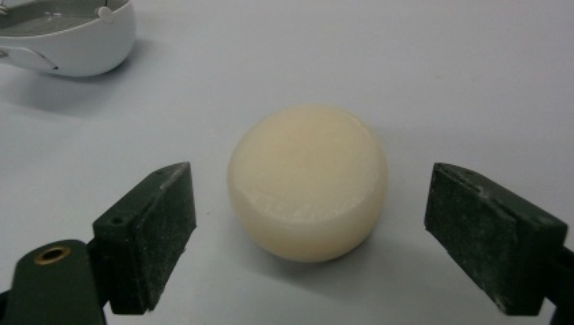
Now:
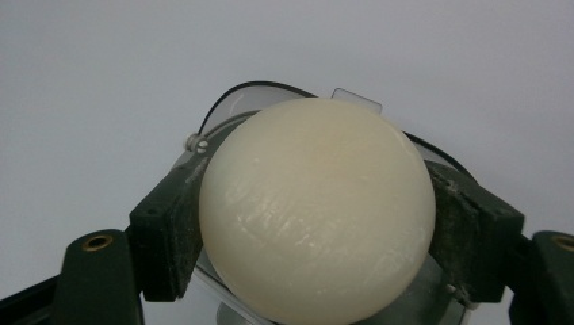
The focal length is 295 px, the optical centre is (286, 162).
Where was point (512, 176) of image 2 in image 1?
[202, 15]
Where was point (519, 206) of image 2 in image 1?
[200, 25]
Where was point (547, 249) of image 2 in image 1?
on the gripper
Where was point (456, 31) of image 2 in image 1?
out of view
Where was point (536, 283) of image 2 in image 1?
on the gripper
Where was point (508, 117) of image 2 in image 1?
out of view
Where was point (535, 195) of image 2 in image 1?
[210, 19]
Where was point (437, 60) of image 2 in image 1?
out of view
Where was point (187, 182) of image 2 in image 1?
on the gripper
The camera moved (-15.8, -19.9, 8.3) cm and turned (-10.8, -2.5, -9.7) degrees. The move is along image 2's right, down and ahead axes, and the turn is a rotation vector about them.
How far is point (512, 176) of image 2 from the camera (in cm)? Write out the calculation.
Same point in image 1: (202, 15)
Lens distortion: small
With the camera's turn undone = (202, 15) rotated by (10.8, 2.5, 9.7) degrees = (240, -73)
Disparity in x = 240 - 512 = -272 px
Pixels from centre = 240 - 286 = -46 px
Depth = (focal length * move right - pixels from centre * move ahead) / disparity = (295 * (-15.8) - (-46) * 8.3) / (-272) = (-4661 - (-381.8)) / (-272) = -4279.2 / (-272) = 15.7 cm
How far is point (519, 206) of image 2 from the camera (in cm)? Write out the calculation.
Same point in image 1: (200, 25)
Lens distortion: small
With the camera's turn undone = (200, 25) rotated by (10.8, 2.5, 9.7) degrees = (236, -61)
Disparity in x = 236 - 519 = -283 px
Pixels from centre = 236 - 286 = -50 px
Depth = (focal length * move right - pixels from centre * move ahead) / disparity = (295 * (-15.8) - (-50) * 8.3) / (-283) = (-4661 - (-415)) / (-283) = -4246 / (-283) = 15.0 cm
